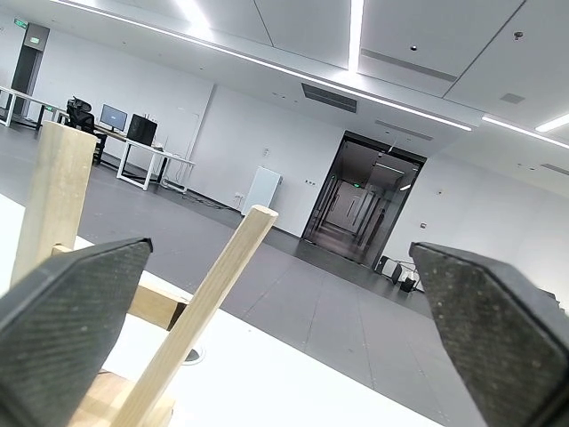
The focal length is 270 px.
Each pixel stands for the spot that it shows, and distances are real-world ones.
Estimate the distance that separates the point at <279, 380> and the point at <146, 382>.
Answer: Approximately 21.9 cm
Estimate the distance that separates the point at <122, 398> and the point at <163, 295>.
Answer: Approximately 11.1 cm
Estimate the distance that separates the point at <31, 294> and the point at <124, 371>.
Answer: Approximately 31.1 cm
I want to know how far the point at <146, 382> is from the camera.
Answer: Approximately 20.5 cm
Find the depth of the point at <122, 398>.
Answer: Approximately 23.7 cm
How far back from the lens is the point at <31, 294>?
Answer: Approximately 4.9 cm
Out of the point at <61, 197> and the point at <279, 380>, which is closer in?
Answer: The point at <61, 197>
